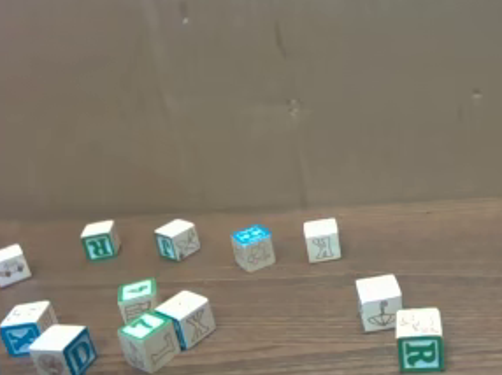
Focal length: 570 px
Suppose a half-photo thumbnail must include the blue-marked cube at 28,318. Which half, right or left, should it show? -> Left
If the photo were cut vertically halfway between the teal-lettered cube at 418,319 and the blue-marked cube at 28,318, would the blue-marked cube at 28,318 be on the right or left piece? -> Left
